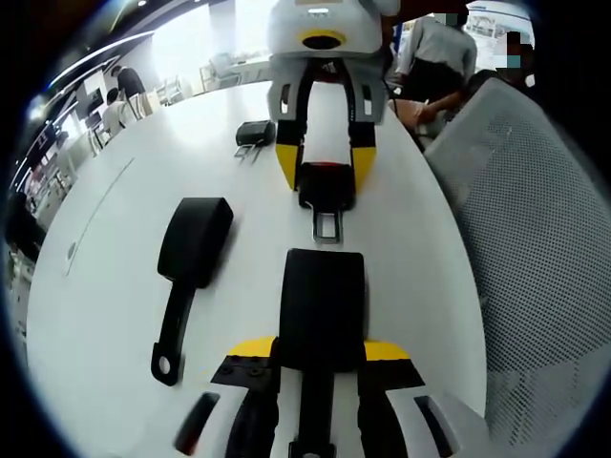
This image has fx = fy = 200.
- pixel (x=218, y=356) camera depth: 11.3 cm
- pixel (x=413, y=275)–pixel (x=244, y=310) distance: 13.3 cm
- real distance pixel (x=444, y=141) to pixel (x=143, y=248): 40.2 cm
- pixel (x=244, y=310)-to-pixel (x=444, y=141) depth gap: 8.7 cm
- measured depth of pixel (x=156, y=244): 16.0 cm
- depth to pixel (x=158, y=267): 12.5 cm
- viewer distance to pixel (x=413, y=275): 14.9 cm
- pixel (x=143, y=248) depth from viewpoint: 15.8 cm
